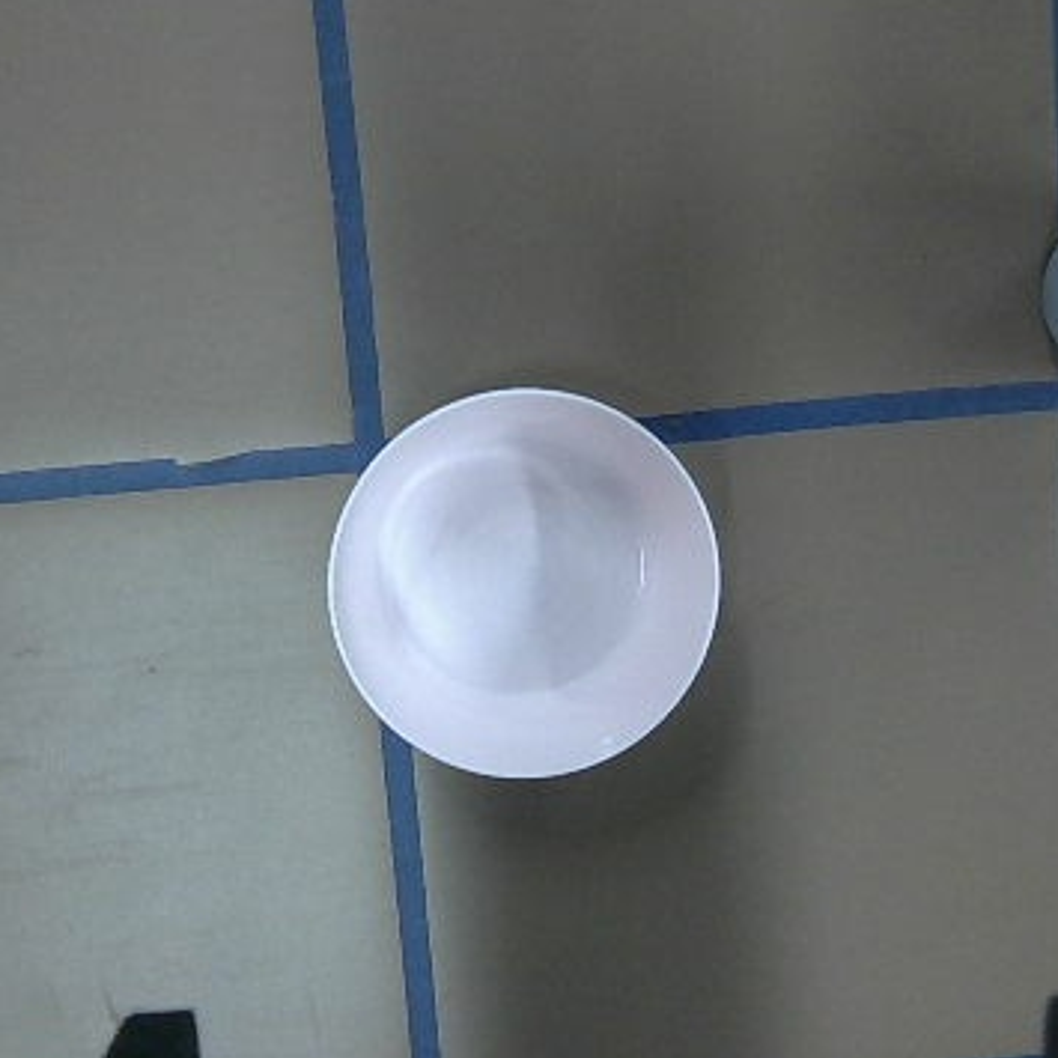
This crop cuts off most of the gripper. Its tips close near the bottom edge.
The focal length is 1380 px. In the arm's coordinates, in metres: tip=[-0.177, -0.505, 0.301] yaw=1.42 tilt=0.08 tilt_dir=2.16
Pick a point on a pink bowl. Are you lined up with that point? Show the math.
Pink bowl: pixel (526, 582)
Where the gripper would land: (497, 656)
Gap right in the picture ≈ 0.010 m
Gap up in the picture ≈ 0.025 m
Picture right, in the arm's axes = (cos(yaw), sin(yaw)) = (cos(1.42), sin(1.42)) = (0.150, 0.989)
Picture up, in the arm's axes = (-sin(yaw), cos(yaw)) = (-0.989, 0.150)
Move = gap right × picture right + gap up × picture up = 0.010 × (0.150, 0.989) + 0.025 × (-0.989, 0.150) = (-0.023, 0.014) m
Goal = tip + move = (-0.177, -0.505) + (-0.023, 0.014) = (-0.200, -0.491) m
Length of the move = √((-0.023)² + 0.014²) = 0.027 m
Lined up (within 0.02 m)? 0.027 ≥ 0.02, so no
